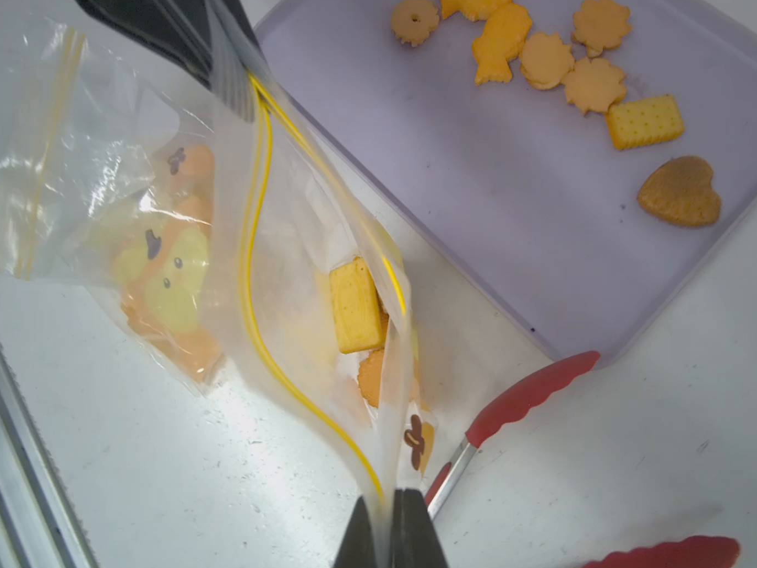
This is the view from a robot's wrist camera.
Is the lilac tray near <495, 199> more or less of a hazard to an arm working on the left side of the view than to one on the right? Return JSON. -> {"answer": "less"}
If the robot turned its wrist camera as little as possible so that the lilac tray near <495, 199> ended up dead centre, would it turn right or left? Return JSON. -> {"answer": "right"}
